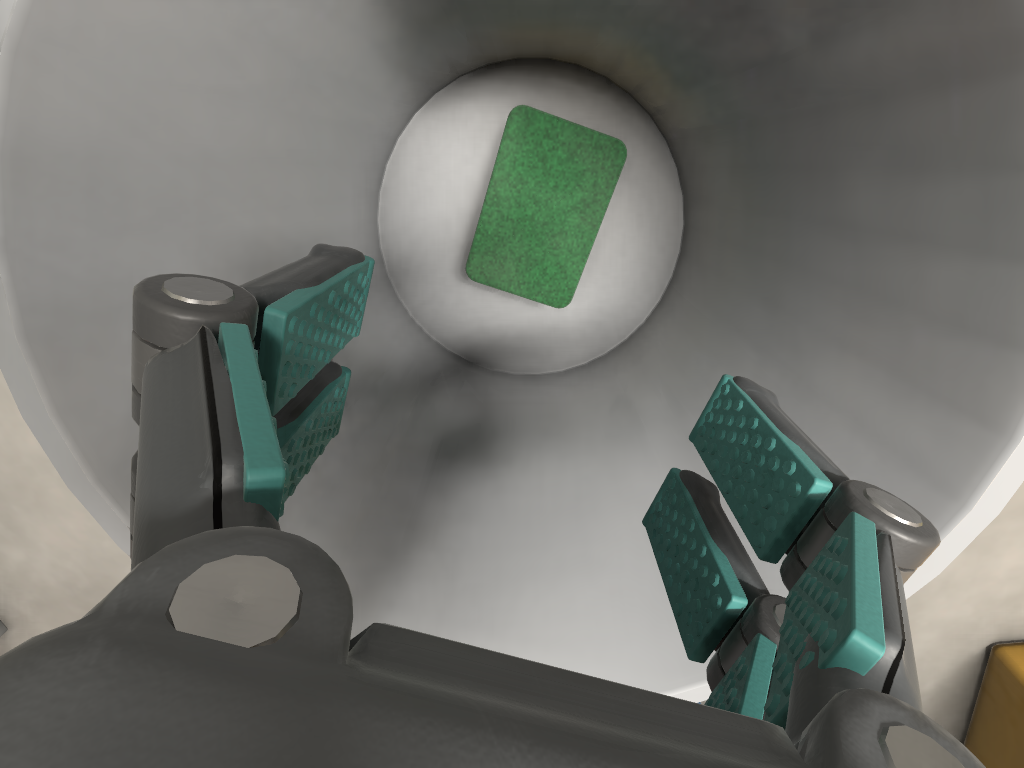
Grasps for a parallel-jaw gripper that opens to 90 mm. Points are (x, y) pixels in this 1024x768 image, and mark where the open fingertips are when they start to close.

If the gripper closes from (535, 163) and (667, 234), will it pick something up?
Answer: No

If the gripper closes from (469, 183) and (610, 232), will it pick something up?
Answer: Yes

